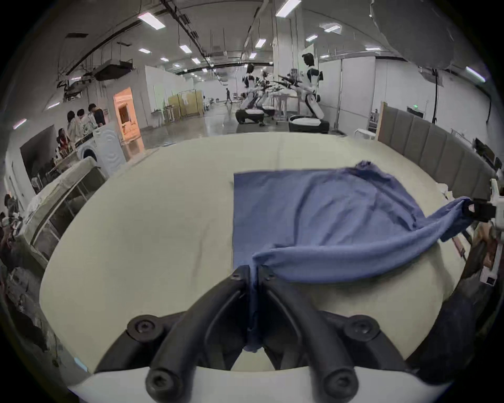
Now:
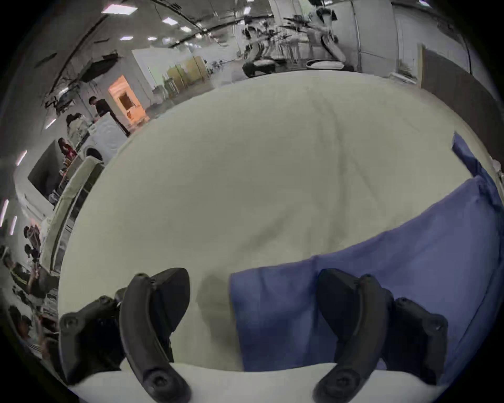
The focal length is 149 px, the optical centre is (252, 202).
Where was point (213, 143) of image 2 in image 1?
[217, 176]
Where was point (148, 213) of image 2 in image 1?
[183, 200]
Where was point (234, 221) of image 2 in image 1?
[227, 203]
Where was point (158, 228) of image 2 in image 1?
[191, 205]
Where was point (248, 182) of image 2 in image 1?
[233, 193]
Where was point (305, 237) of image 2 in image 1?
[250, 208]
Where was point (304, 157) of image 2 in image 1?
[255, 186]
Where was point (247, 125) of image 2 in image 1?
[234, 171]
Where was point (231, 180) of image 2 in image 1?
[226, 192]
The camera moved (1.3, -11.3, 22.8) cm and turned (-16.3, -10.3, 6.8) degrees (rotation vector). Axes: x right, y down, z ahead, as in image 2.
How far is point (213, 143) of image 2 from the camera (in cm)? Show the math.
Match in image 1: (217, 176)
Lens distortion: small
Without the rotation = (217, 176) rotated by (16.3, 10.3, -6.8) degrees = (237, 133)
Disparity in x = 237 - 213 = 24 px
Pixels from centre = 237 - 252 = -15 px
Depth = (focal length · move right - pixels from centre · move ahead) / disparity = (149 · 1.3 - (-15) · 22.8) / 24 = (193.7 - (-342)) / 24 = 535.7 / 24 = 22.3 cm
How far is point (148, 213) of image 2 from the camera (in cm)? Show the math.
Match in image 1: (183, 200)
Lens distortion: too large to triangulate
Depth ≈ 17.0 cm
